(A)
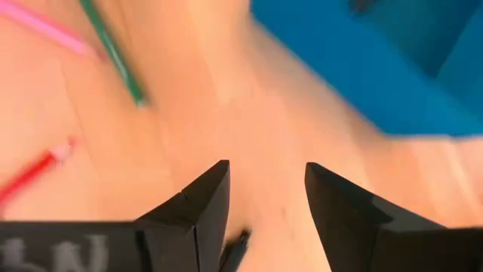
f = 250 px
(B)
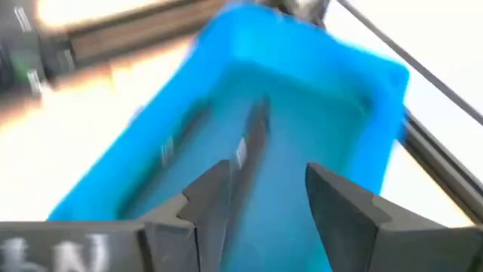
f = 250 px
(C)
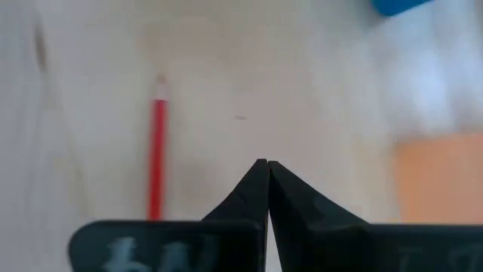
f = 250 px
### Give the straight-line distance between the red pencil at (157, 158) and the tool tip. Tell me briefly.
Something like 69 mm.

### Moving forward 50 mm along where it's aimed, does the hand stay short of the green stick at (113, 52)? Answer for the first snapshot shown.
yes

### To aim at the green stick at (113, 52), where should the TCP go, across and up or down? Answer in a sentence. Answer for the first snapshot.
It needs 95 mm left and 51 mm up.

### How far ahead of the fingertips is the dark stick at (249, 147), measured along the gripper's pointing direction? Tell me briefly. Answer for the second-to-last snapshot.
The dark stick at (249, 147): 123 mm.

